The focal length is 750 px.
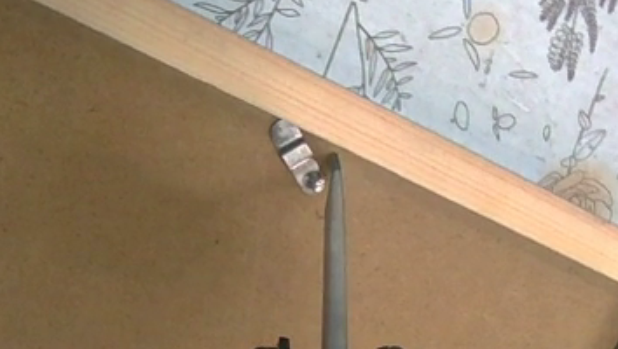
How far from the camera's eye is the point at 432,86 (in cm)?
22.4

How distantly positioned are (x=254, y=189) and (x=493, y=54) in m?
0.081

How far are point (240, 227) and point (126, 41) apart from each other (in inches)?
2.32

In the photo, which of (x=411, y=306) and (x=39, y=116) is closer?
(x=39, y=116)

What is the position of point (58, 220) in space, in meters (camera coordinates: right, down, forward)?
(-0.070, 0.013, 0.213)

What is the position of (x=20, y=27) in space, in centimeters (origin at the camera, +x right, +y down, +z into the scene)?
(-7.5, -3.8, 20.4)

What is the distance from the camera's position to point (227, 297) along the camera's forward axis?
22.1 centimetres

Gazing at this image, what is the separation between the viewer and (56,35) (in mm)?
206

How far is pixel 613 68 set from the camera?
0.228 metres

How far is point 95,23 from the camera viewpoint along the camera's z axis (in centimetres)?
20.0

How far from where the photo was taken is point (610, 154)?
232 millimetres

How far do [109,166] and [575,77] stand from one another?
0.457 feet

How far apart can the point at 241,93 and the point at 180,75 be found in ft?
0.058

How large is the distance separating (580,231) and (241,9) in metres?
0.117

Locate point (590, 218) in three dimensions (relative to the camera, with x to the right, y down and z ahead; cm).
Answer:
(8.4, 1.3, 21.9)

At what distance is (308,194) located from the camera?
218 millimetres

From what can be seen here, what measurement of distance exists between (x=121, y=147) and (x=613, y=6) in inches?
5.86

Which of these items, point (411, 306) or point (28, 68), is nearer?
point (28, 68)

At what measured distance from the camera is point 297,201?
219mm

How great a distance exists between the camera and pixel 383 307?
22.7cm
